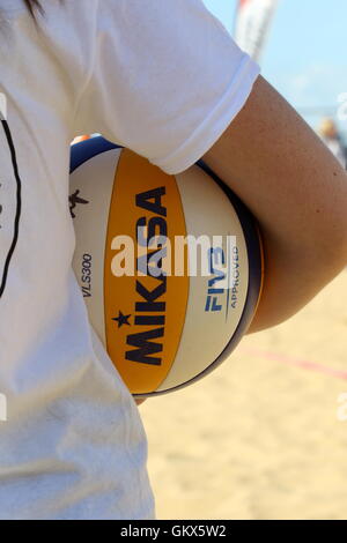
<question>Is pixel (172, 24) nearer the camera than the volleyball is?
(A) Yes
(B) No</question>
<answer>A</answer>
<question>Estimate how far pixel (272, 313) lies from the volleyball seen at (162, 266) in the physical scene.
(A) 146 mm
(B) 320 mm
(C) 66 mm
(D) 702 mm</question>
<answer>A</answer>
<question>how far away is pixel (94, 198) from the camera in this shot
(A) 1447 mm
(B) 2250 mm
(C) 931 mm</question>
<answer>C</answer>
